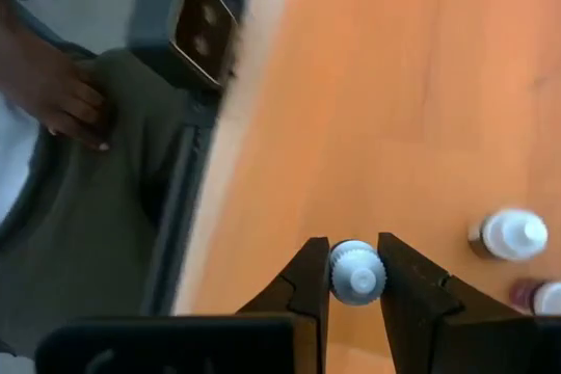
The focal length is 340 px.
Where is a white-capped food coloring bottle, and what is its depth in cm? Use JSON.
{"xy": [356, 272], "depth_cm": 8.4}
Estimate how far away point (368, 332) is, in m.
0.143
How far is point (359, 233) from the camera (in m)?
0.153
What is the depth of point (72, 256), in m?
0.372
